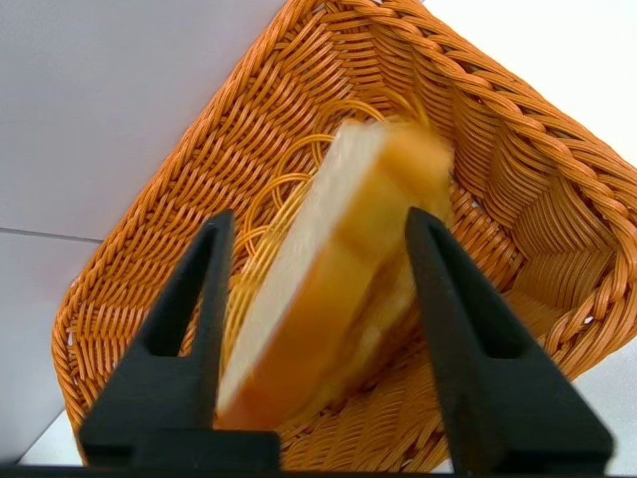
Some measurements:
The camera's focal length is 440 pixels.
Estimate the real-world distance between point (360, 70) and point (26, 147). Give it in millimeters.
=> 168 millimeters
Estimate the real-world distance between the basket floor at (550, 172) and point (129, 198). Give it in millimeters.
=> 217 millimeters
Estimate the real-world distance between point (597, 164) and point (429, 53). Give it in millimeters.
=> 73 millimeters
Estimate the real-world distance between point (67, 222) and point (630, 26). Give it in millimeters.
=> 313 millimeters
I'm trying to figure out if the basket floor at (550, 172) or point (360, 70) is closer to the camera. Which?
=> The basket floor at (550, 172)
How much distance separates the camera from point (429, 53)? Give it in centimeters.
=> 17.3 centimeters
